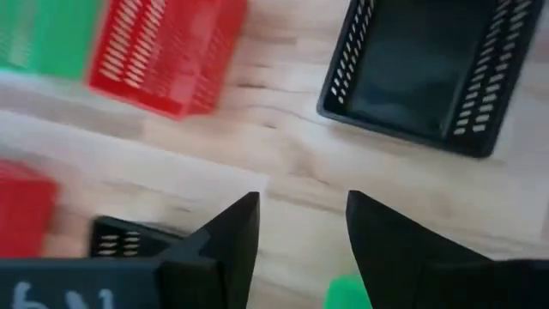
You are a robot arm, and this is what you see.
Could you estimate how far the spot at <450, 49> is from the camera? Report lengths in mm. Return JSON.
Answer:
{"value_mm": 228}
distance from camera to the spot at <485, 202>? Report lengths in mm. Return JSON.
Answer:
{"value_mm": 212}
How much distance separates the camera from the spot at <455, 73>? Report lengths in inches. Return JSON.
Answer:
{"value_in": 8.9}
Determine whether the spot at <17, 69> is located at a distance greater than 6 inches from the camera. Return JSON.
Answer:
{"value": true}
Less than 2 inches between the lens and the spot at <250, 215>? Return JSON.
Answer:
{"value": false}
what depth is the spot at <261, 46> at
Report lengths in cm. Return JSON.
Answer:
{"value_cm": 27.7}
